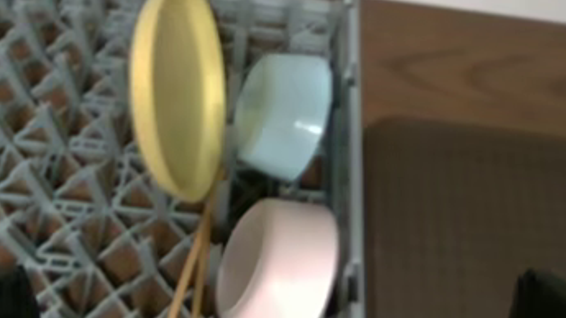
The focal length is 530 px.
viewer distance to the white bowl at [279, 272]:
37.2 cm
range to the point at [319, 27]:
61.2 cm
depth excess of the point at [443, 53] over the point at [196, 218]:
14.1 cm
